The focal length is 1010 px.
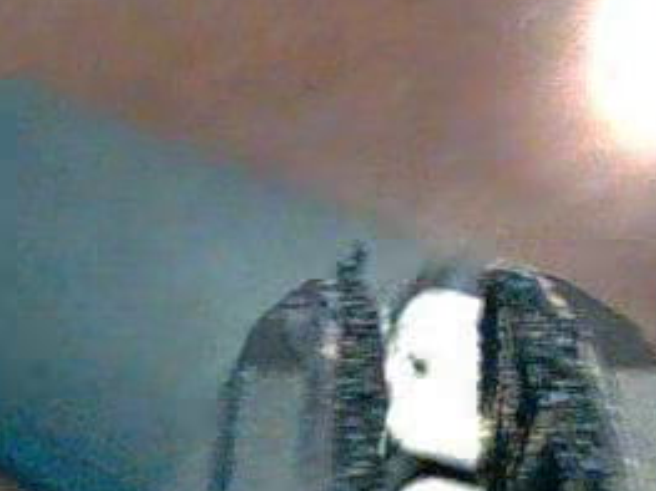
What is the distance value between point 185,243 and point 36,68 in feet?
0.195

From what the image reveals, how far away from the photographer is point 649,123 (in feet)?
0.620

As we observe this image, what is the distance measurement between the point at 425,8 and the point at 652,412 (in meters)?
0.146

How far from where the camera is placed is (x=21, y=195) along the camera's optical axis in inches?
6.79

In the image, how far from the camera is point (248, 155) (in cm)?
18.2

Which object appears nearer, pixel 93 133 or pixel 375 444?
pixel 375 444

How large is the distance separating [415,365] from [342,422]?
6.7 centimetres

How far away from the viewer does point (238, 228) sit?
0.168 meters

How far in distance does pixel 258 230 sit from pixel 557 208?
0.051 metres

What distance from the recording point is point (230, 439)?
0.081m

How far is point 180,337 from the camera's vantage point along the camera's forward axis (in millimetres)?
150

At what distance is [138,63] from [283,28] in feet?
0.102

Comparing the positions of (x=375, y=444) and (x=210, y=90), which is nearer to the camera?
(x=375, y=444)

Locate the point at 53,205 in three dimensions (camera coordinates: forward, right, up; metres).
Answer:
(0.170, -0.046, 0.007)

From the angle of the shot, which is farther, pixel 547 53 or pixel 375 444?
pixel 547 53

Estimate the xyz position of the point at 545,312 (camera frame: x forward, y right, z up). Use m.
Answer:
(0.096, 0.021, -0.006)

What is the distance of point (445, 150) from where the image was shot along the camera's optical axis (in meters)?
0.184

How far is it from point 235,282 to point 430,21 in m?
0.083

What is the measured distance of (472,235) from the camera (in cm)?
16.9

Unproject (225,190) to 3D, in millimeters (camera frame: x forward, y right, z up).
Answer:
(174, -18, 9)

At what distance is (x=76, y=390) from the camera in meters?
0.144
